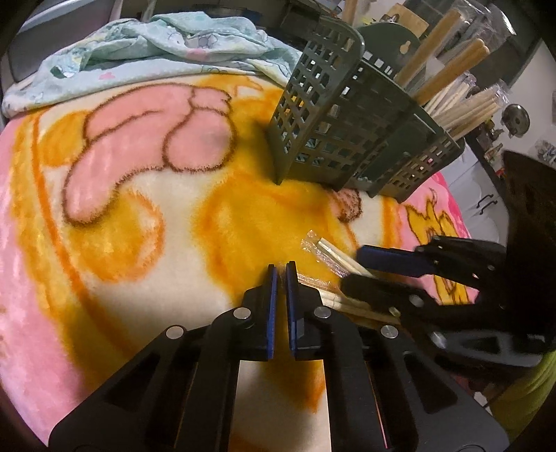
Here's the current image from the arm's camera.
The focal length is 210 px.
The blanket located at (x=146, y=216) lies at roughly 4 inches from the camera.
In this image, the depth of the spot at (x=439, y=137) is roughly 5 inches.
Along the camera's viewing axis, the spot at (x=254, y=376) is 3 inches out.
